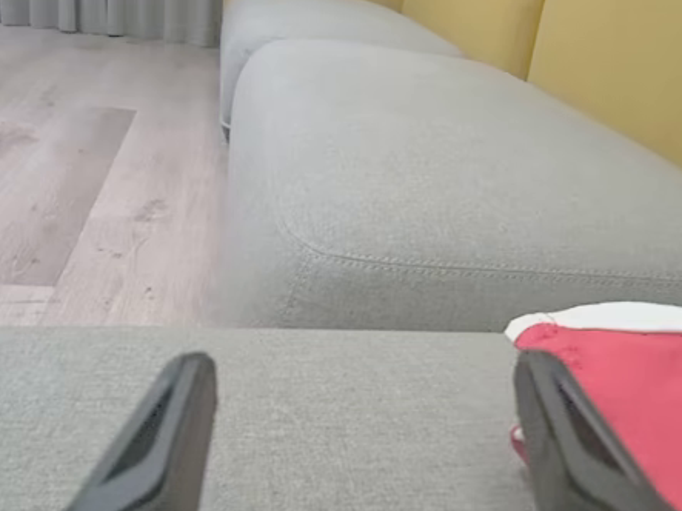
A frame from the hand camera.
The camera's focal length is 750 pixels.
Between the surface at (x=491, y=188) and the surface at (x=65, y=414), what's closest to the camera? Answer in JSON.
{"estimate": "surface at (x=65, y=414)"}
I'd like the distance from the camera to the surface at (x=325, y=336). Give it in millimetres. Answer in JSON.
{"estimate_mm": 390}
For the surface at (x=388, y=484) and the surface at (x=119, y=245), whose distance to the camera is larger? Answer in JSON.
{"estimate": "surface at (x=119, y=245)"}
